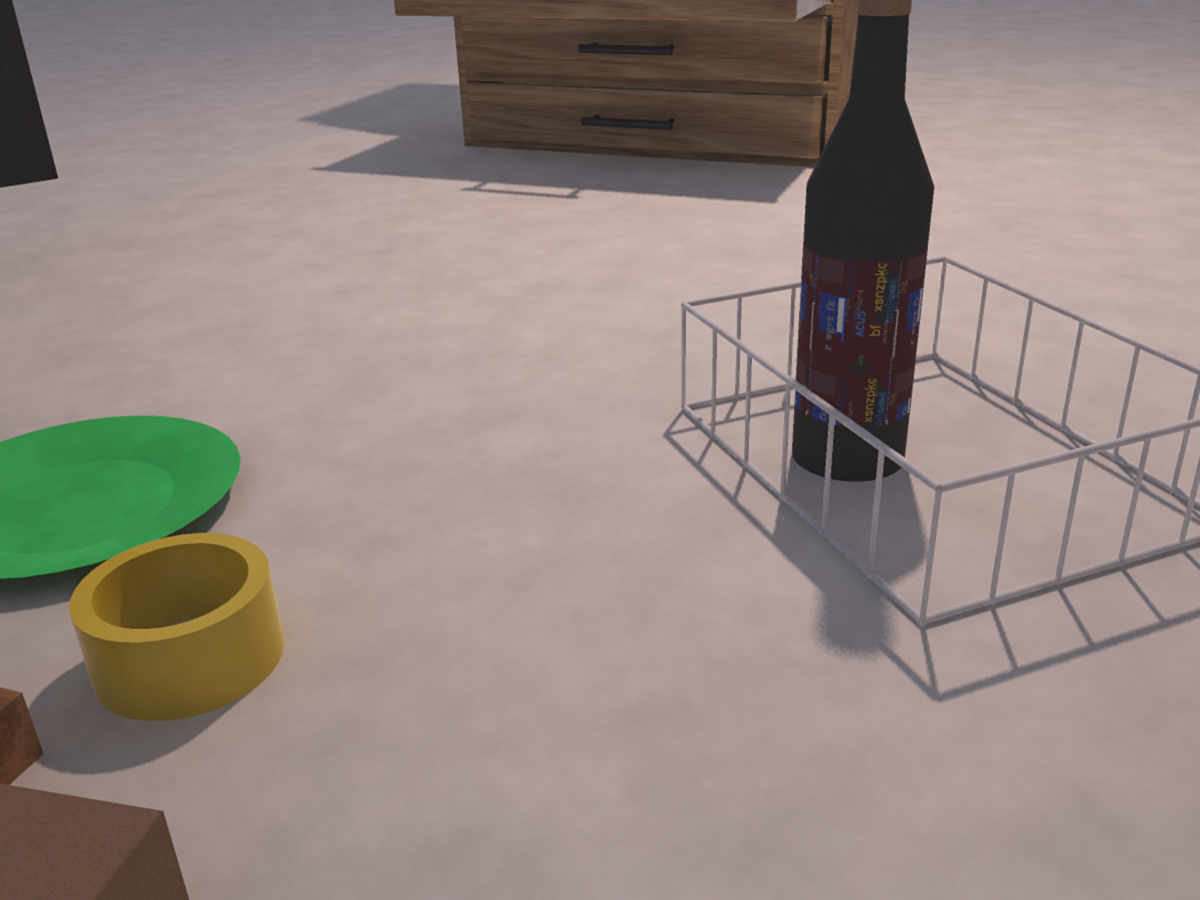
What's the range from the camera to the point at column 557, row 892? A rough figure will do.
444 millimetres
What's the range from the camera to the point at column 946, row 219? A rough figure will do.
1244 millimetres
What's the range from the camera to the plate at pixel column 105, row 488? A rough figure will do.
744 millimetres
